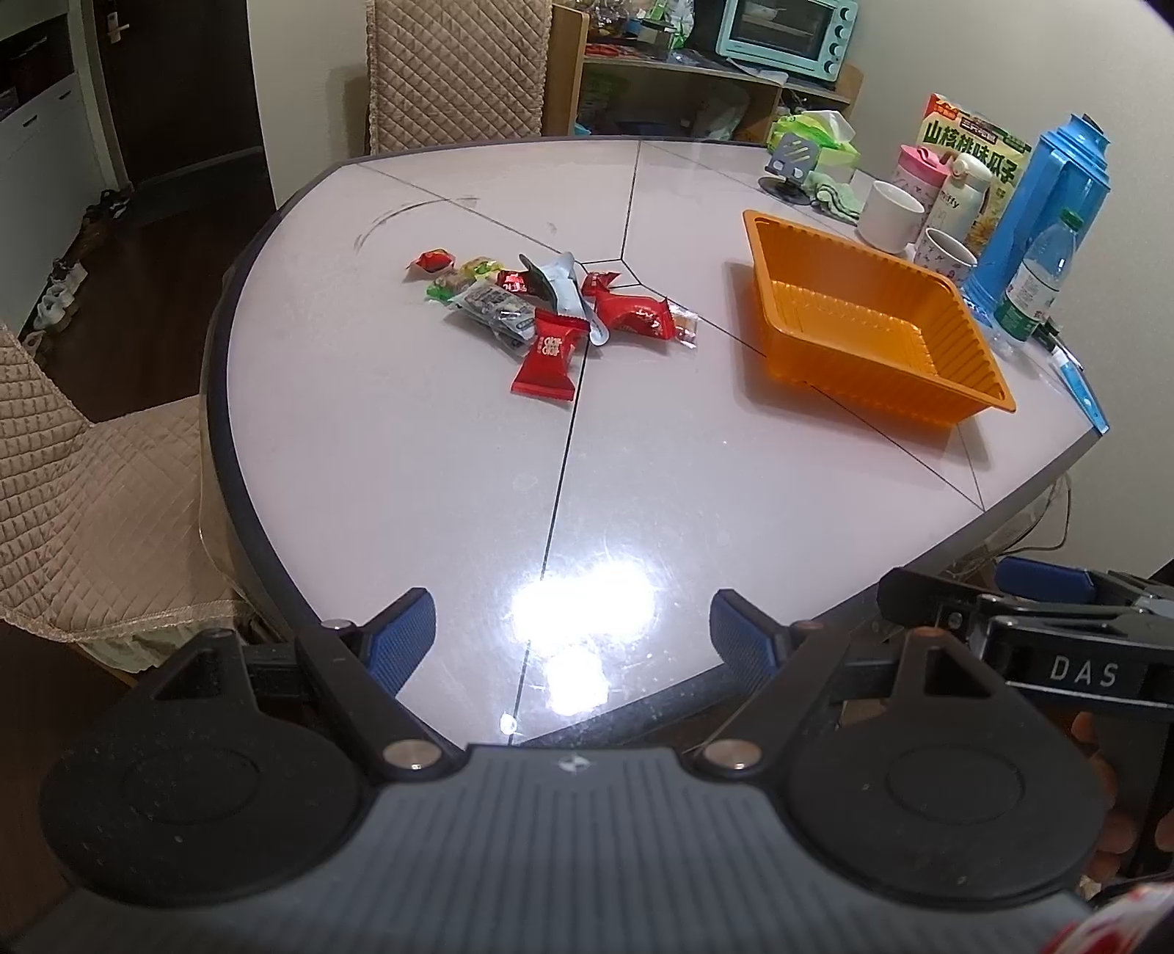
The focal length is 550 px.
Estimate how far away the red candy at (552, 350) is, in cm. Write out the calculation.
Physical span ~ 6.6 cm
Opposite edges: (541, 396), (562, 315)
Span in pixels = sqrt((562 - 541)**2 + (396 - 315)**2) = 84 px
Distance = focal length * physical span / span in pixels = 550 * 6.6 / 84 = 43.2 cm
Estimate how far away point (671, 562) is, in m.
0.34
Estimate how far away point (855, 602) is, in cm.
33.8
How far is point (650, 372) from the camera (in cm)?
44.3
